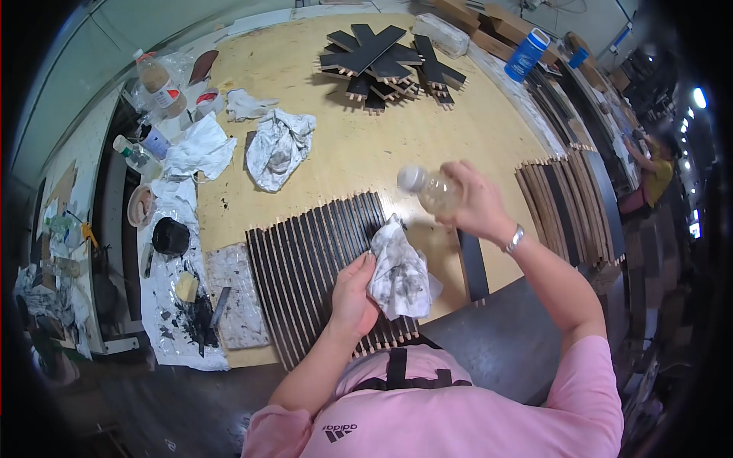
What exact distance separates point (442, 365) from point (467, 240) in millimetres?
283

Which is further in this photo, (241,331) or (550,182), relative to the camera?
(550,182)

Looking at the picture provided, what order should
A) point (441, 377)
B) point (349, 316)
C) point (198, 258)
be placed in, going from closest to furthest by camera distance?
point (349, 316)
point (441, 377)
point (198, 258)

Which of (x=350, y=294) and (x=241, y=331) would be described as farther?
(x=241, y=331)

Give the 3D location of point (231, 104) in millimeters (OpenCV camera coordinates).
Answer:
(-383, -340, 531)

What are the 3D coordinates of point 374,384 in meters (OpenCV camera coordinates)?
(0.017, 0.277, 0.336)

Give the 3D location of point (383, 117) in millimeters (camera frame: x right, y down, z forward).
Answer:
(49, -280, 579)

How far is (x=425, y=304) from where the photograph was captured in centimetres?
32.0

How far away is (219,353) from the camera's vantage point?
40.3 centimetres

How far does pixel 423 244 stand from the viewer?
1.672ft

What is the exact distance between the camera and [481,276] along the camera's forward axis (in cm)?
49.1

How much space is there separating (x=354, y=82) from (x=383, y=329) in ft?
1.881

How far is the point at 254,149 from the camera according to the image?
0.481 m

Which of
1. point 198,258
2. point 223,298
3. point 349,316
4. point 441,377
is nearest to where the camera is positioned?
point 349,316

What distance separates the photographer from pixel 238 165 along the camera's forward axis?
0.511 metres

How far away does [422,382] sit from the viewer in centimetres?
32.3

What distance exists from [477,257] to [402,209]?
208 mm

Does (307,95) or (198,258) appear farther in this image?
(307,95)

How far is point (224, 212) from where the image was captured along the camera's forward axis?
479mm

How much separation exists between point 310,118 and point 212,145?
0.269m

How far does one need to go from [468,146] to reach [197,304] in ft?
2.684

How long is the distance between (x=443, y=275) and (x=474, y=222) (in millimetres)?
233

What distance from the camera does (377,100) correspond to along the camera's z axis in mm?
562
